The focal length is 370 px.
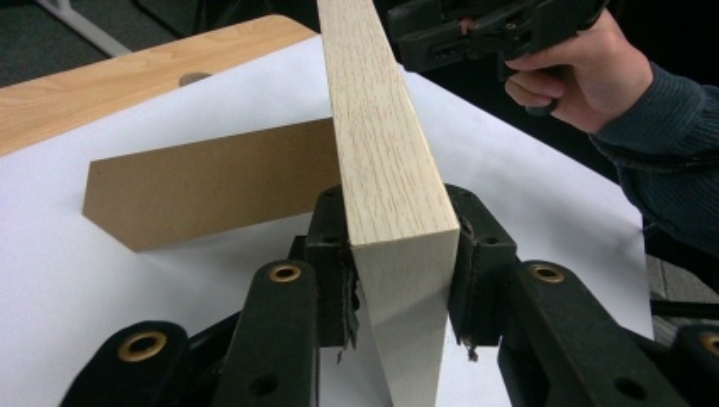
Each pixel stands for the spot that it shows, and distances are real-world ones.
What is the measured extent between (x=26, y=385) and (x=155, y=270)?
7.8 centimetres

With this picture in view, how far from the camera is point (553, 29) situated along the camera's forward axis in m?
0.229

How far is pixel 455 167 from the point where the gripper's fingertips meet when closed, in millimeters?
321

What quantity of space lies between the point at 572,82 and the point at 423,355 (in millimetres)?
263

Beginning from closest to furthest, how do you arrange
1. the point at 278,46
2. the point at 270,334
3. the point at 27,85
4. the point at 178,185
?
1. the point at 270,334
2. the point at 178,185
3. the point at 27,85
4. the point at 278,46

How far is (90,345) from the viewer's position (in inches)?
7.69

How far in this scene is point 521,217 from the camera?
38.9cm

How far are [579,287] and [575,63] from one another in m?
0.240

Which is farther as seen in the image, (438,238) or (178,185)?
(178,185)

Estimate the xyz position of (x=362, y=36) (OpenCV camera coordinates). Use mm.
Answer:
(1, -72, 159)

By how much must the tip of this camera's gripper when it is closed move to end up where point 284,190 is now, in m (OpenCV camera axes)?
(-0.056, -0.016, 0.115)

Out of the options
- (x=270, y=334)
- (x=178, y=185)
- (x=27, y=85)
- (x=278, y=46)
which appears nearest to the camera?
(x=270, y=334)

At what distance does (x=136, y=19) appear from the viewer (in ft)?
5.199

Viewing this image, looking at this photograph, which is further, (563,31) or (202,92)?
(202,92)

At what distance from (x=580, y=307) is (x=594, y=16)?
242mm

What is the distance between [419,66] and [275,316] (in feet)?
0.748

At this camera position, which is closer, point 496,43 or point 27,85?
point 496,43

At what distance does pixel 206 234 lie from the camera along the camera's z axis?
0.261 metres

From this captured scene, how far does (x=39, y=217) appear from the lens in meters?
0.233

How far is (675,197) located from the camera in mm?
294

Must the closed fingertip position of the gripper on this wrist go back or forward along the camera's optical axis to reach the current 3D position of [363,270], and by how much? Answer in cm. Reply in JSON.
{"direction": "back", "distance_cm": 3.8}

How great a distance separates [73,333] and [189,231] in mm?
79

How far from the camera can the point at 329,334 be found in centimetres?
8.3

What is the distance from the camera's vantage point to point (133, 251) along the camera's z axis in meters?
0.238

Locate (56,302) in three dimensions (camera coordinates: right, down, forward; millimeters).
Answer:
(-169, 55, 204)

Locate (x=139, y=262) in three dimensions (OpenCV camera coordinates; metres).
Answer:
(-0.140, 0.037, 0.234)

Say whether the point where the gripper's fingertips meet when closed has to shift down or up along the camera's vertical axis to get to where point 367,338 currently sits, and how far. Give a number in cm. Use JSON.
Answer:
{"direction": "down", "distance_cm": 8.2}
